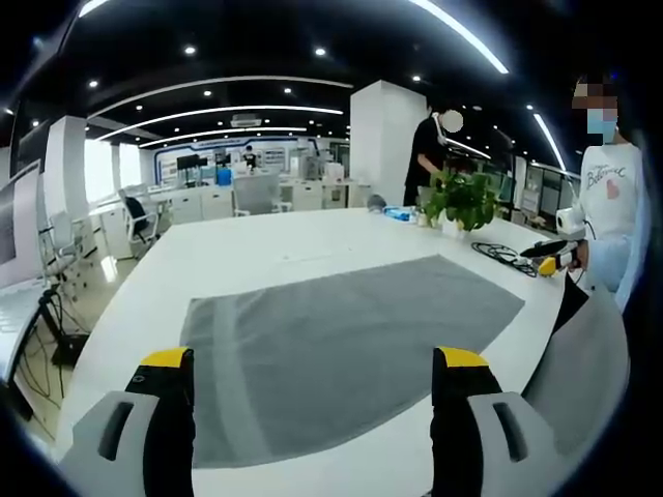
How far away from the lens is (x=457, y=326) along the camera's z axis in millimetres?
338

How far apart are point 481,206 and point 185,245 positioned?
1.122 m

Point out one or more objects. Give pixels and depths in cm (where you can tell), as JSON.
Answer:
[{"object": "grey towel", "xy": [342, 342], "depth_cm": 31.8}, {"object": "white table", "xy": [280, 243], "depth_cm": 71.4}, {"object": "person", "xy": [606, 207]}]

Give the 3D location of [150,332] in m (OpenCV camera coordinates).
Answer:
(-0.314, 0.144, 0.284)

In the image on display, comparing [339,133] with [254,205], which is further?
[339,133]

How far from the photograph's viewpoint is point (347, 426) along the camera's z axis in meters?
0.188

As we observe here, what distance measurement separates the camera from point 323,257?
625 mm

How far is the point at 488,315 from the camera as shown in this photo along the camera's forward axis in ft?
1.172

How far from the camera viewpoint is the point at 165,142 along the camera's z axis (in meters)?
4.859

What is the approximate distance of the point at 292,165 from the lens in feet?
12.709

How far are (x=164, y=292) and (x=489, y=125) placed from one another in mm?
5930

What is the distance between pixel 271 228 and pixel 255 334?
0.610 metres

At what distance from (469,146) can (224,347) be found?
610.5 cm

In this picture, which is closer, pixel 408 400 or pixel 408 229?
pixel 408 400

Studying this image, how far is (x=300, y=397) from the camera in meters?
0.225

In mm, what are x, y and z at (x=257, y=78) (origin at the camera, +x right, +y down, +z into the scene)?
(-1201, -3097, 2855)

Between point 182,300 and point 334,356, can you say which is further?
point 182,300

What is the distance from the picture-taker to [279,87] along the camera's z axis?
11.667 feet
